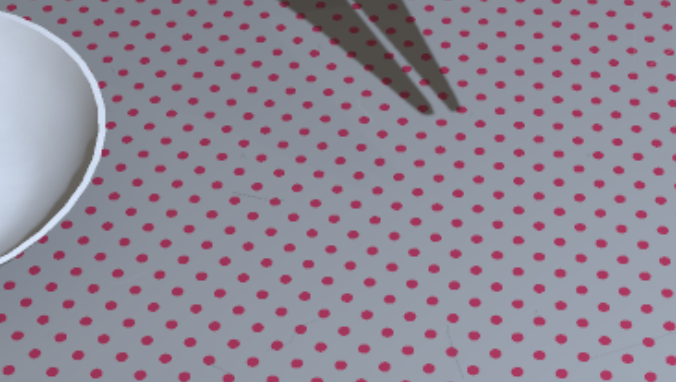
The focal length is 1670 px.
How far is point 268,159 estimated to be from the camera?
73.8cm

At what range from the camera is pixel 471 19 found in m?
0.799

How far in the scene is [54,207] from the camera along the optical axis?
696 millimetres

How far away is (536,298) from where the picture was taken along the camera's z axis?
0.678 meters

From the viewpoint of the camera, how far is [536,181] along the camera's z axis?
0.724 m

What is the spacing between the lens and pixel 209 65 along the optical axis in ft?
2.566

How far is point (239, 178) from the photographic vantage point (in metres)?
0.731
